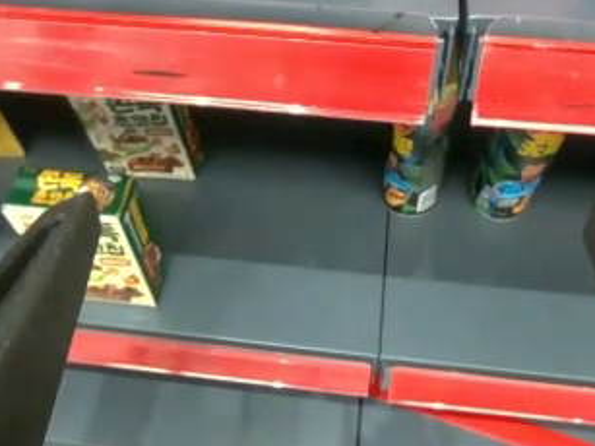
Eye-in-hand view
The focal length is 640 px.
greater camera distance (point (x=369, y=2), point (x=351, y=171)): Point (x=351, y=171)
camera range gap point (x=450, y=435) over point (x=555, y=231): 28.8 centimetres
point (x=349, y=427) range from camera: 102.7 centimetres
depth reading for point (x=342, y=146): 77.7 centimetres
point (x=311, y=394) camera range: 106.3 centimetres
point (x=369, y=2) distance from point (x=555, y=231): 50.1 centimetres
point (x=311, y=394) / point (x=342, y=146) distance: 48.0 centimetres
